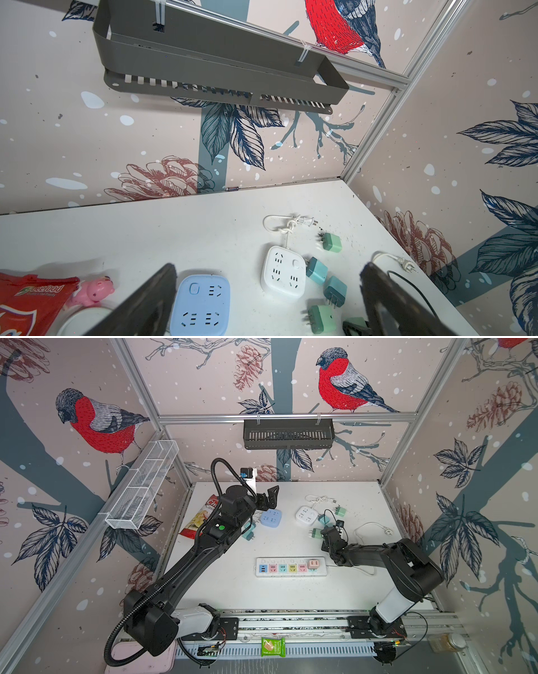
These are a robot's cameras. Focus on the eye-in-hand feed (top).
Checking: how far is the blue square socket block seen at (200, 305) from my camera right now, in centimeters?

34.1 cm, roughly.

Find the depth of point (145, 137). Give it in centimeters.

It's about 44.2 cm away.

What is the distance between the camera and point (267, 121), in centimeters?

Roughly 56.2 cm.

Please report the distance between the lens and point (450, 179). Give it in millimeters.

Depth: 557 mm.

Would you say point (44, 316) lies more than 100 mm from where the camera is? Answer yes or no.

yes

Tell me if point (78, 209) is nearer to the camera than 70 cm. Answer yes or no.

yes

